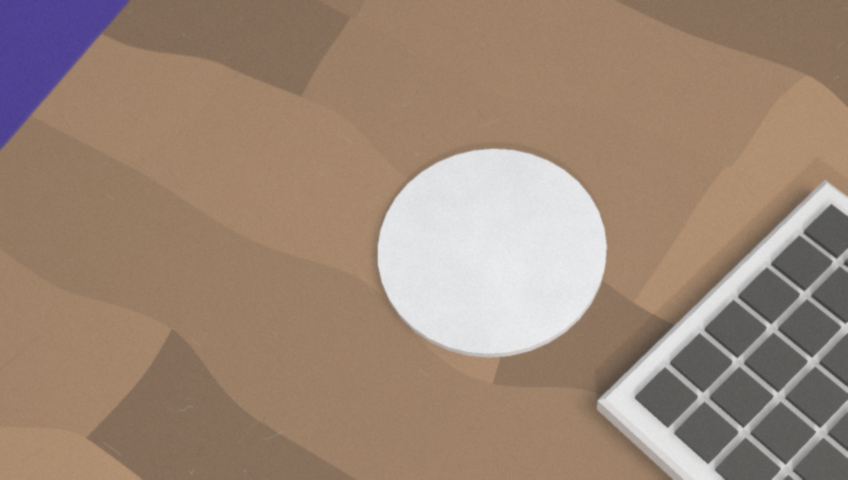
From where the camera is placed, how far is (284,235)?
1.659ft

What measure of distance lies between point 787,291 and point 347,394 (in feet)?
0.565

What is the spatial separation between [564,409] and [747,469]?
71 mm

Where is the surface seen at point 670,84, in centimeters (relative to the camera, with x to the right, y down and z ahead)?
(10.6, -6.7, 52.0)

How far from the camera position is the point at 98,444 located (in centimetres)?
47.2

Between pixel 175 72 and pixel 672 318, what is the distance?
0.249 m

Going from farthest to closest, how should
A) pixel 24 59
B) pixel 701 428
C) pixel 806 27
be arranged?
pixel 24 59 > pixel 806 27 > pixel 701 428

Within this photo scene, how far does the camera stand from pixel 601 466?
447 mm

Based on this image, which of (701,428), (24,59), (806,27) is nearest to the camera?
(701,428)

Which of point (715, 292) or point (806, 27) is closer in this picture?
point (715, 292)

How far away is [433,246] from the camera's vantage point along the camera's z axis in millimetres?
492

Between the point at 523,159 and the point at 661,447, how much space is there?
0.137 metres

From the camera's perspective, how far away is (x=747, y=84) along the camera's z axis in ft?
1.693

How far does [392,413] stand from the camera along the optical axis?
0.465 m

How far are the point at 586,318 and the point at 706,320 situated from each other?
0.047 metres

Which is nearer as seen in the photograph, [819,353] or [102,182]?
[819,353]

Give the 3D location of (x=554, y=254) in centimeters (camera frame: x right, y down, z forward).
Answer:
(5.2, 0.6, 48.4)

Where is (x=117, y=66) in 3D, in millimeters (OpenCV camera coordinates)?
(-141, -80, 555)

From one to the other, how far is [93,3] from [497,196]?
1247 millimetres

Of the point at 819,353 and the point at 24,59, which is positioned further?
the point at 24,59

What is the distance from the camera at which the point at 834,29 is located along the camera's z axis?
524mm

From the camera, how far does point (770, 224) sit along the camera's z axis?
0.485 m

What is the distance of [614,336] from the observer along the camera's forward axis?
0.470m
